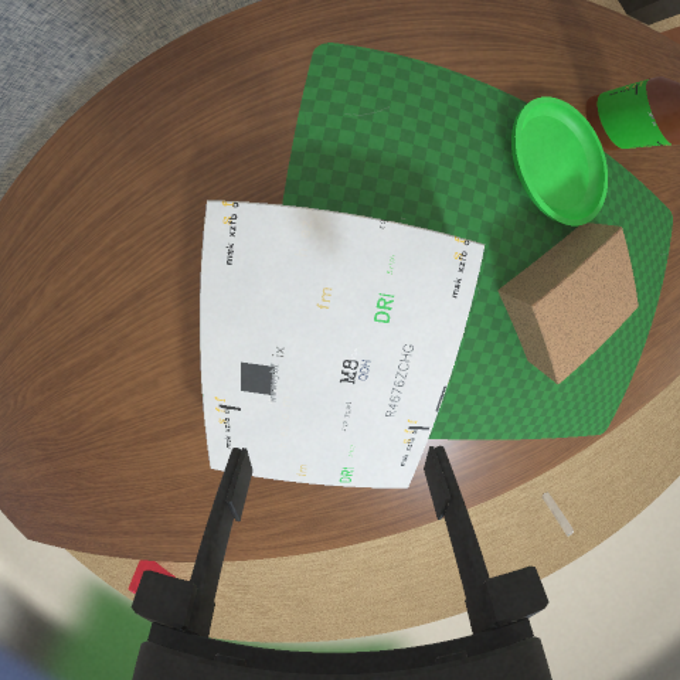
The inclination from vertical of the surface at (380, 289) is 90 degrees.
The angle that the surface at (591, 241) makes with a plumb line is 0 degrees.
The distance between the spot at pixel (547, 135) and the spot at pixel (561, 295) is 12 cm.
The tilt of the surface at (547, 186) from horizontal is 0 degrees.
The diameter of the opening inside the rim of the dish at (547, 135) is 9 cm.
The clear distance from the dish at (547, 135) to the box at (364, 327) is 6 cm.
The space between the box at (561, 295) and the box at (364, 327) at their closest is 4 cm.
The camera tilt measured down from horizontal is 69 degrees.
